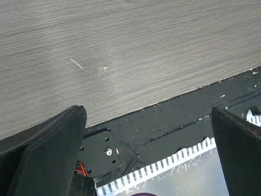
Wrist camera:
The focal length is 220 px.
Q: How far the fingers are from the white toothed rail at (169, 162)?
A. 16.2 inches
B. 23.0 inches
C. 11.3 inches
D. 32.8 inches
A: C. 11.3 inches
